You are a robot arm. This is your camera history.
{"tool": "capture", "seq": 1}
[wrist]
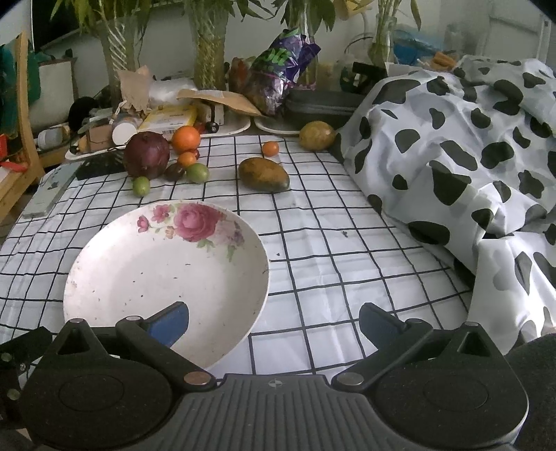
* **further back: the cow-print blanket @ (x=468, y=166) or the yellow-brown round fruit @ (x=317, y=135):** yellow-brown round fruit
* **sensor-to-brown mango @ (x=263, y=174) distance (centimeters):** 33.1
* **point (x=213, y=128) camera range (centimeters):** 47.3
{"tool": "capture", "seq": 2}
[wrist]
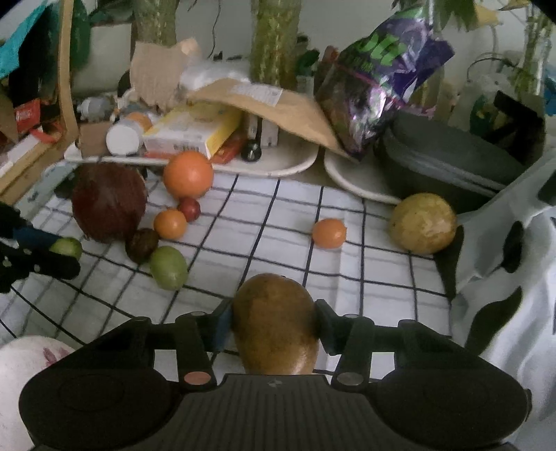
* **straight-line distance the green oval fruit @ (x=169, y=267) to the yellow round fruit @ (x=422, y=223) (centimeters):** 20.3
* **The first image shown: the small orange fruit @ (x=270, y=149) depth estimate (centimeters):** 41.5
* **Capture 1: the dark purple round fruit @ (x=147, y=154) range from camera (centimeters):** 32.5
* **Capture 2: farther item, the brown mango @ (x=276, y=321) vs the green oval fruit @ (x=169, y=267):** green oval fruit
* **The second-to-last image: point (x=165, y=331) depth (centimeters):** 9.9
